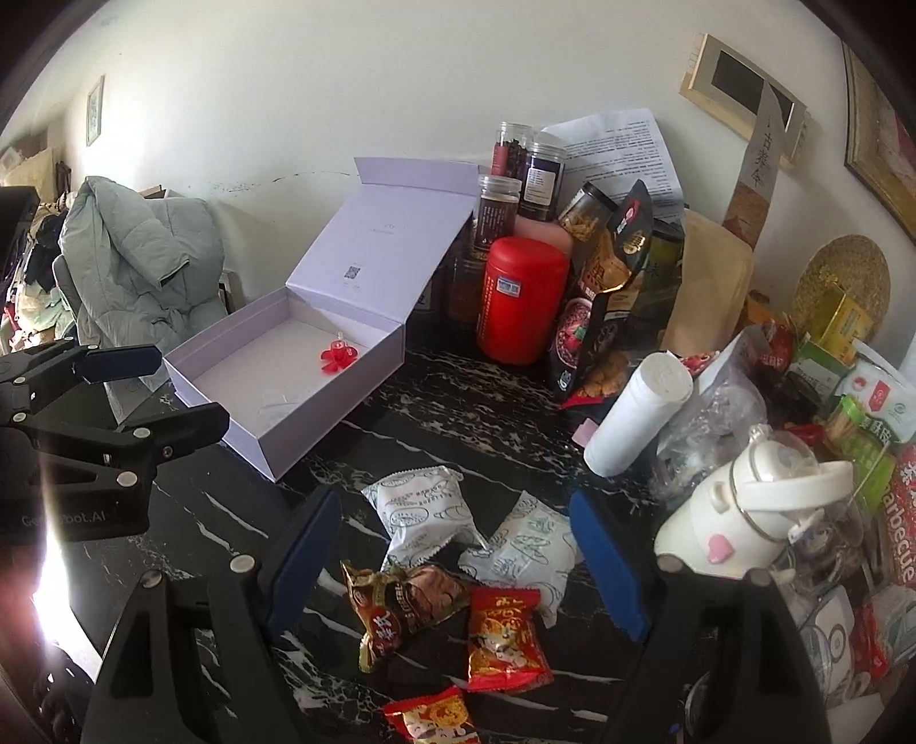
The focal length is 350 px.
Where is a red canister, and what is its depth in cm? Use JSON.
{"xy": [524, 298], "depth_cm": 40.2}
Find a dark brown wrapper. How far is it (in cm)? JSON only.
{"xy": [401, 601], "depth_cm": 18.4}
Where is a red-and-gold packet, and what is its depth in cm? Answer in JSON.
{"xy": [504, 641], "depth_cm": 18.8}
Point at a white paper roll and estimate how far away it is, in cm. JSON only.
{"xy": [636, 412], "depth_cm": 27.4}
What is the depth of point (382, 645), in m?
0.179
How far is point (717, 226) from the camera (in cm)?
30.9
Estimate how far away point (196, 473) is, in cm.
28.4
